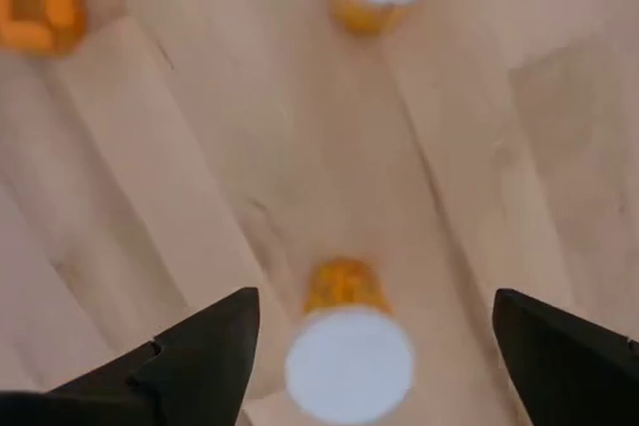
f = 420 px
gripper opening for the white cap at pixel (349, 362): 4.6 centimetres.
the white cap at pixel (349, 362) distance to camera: 15.1 centimetres.
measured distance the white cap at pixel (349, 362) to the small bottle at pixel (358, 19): 14.0 centimetres.
